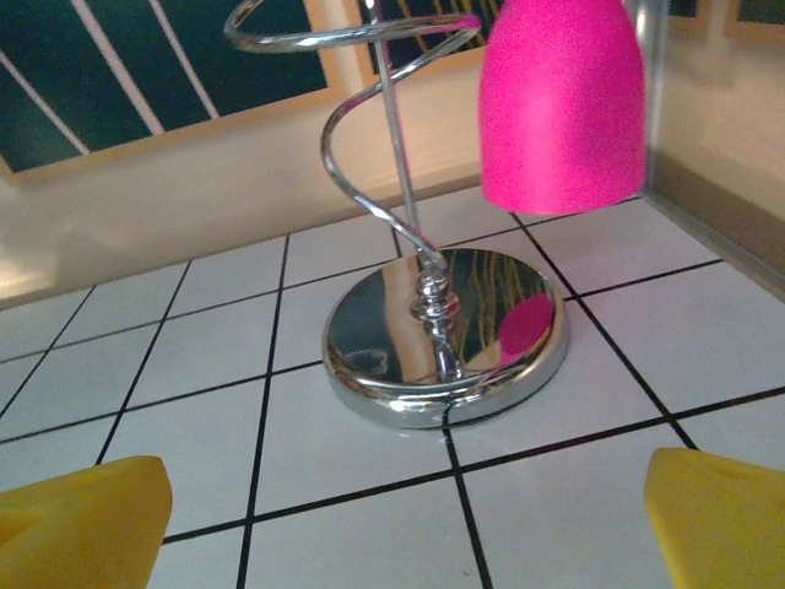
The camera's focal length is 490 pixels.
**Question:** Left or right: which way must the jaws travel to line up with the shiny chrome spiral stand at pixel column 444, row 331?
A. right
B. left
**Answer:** A.

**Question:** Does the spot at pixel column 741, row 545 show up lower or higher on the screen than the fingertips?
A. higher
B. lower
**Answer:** B.

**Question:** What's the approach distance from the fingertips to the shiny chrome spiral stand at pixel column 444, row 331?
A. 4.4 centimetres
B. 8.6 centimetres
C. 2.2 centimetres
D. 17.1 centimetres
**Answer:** D.

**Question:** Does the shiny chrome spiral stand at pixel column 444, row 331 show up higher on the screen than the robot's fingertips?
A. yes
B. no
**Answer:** A.

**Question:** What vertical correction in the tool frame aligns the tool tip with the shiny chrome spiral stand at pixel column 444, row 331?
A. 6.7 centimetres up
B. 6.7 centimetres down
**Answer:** B.

